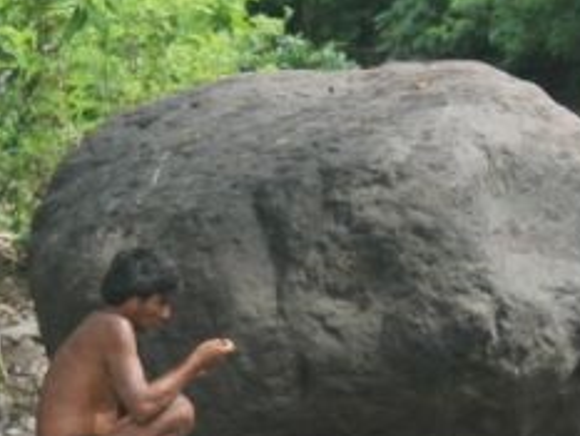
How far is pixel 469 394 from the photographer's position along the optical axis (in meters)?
9.27

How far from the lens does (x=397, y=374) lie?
9.16m

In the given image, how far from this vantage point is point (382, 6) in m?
47.6

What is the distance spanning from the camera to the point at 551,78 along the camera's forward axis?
42652 millimetres

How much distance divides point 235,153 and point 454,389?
143 centimetres

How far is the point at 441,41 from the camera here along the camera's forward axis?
43056 millimetres

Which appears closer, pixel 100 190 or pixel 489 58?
pixel 100 190

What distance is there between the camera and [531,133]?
32.2 ft

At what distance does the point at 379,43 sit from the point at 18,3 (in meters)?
31.1

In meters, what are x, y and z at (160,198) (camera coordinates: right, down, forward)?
(-0.56, -0.09, 9.59)

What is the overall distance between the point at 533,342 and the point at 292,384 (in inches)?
41.4

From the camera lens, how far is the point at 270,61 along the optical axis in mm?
17474

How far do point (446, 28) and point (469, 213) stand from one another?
33.1 meters

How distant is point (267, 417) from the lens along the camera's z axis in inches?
363

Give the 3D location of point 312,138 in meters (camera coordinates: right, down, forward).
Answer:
(0.10, -0.34, 9.55)

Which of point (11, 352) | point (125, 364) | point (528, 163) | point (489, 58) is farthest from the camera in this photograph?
point (489, 58)

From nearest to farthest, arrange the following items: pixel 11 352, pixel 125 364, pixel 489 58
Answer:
pixel 125 364 < pixel 11 352 < pixel 489 58

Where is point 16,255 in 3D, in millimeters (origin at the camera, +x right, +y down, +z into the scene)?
(-1832, 251, 14867)

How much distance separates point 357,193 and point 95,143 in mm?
1563

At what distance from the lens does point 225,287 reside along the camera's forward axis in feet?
30.2

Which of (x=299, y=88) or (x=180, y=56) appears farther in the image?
(x=180, y=56)

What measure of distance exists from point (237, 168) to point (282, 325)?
2.60ft

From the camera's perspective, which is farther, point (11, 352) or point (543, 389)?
point (11, 352)
